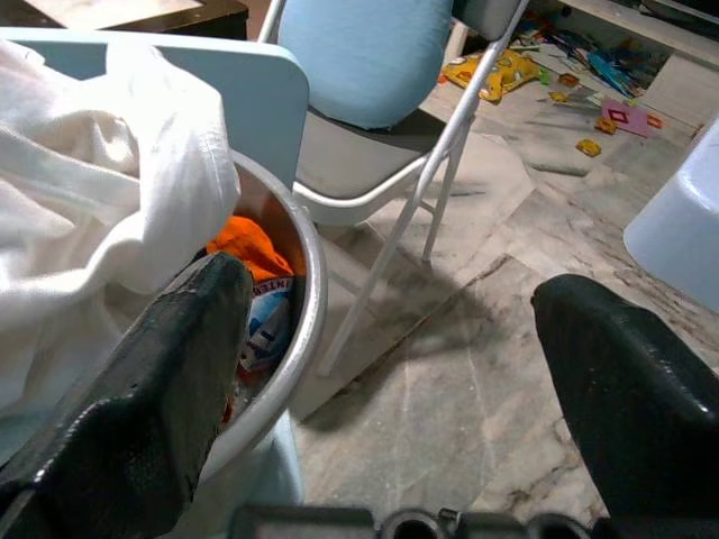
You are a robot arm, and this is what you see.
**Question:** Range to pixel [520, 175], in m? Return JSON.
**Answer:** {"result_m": 1.422}

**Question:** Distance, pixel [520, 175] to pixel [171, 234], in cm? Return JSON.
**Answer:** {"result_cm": 138.8}

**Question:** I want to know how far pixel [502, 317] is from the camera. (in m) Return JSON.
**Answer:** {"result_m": 1.053}

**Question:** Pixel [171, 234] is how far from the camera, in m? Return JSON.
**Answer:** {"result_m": 0.197}

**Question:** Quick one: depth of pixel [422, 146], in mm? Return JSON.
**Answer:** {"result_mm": 781}

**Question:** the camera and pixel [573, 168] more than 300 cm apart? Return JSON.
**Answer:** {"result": false}

